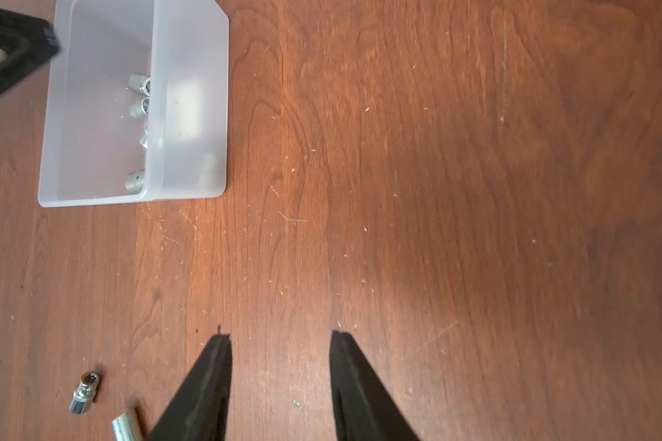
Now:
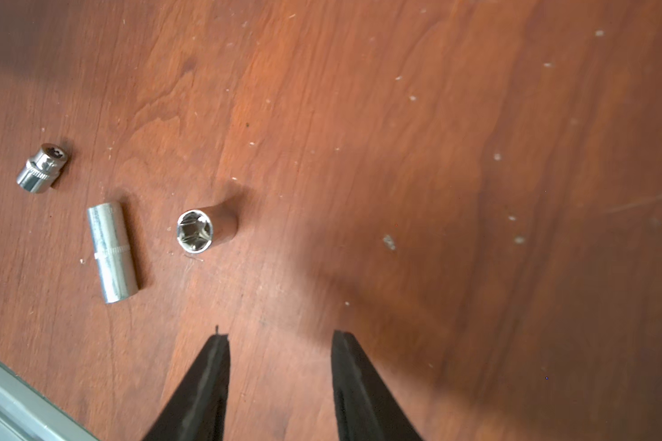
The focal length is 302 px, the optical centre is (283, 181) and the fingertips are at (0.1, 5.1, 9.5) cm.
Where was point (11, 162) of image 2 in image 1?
[68, 388]
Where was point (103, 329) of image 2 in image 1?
out of view
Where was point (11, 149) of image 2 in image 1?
[67, 377]
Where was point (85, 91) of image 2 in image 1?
[104, 325]
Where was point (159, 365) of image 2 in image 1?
out of view
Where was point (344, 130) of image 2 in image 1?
[250, 323]
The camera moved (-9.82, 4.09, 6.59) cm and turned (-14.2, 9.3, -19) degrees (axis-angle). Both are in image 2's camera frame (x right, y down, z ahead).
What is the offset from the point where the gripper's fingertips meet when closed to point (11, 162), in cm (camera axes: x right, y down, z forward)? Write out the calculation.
Same point in image 1: (68, 388)
Lens distortion: small, but non-square pixels can throw off triangulation
Depth ≈ 20.0 cm
Right of the camera ≈ -18.0 cm
Down from the camera ≈ -1.1 cm
Offset = (right, down, depth) - fingertips = (-18.0, -1.1, 20.0) - (0.1, 5.1, 9.5) = (-18.1, -6.2, 10.5) cm
Would the fingertips close on that exact spot? no
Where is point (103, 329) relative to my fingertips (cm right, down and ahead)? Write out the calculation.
Same point in image 1: out of view, so can't triangulate
Depth ≈ 17.4 cm
Right of the camera ≈ -10.3 cm
Down from the camera ≈ 8.0 cm
Offset = (right, down, depth) - fingertips = (-10.3, 8.0, 17.4) - (0.1, 5.1, 9.5) = (-10.4, 2.9, 7.9) cm
Would the fingertips close on that exact spot? no
